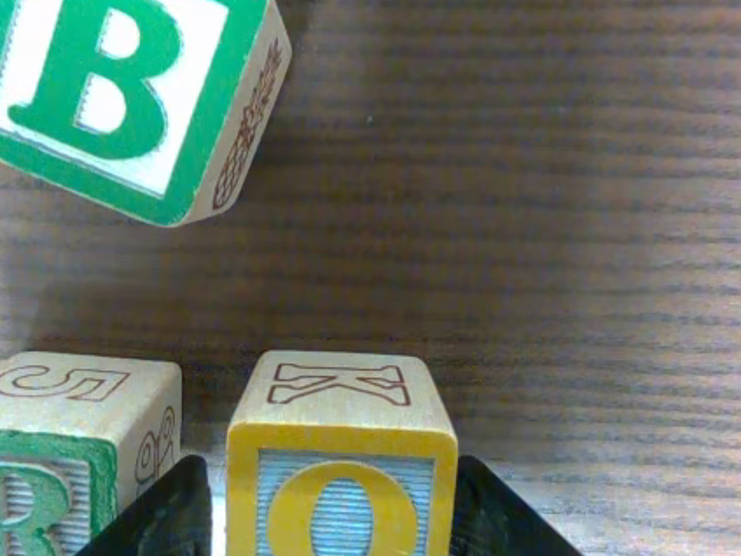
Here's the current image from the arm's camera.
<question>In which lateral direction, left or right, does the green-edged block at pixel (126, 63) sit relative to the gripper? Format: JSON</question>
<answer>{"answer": "left"}</answer>
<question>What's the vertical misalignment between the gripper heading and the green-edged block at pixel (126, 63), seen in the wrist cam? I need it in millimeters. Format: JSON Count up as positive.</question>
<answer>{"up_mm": 67}</answer>
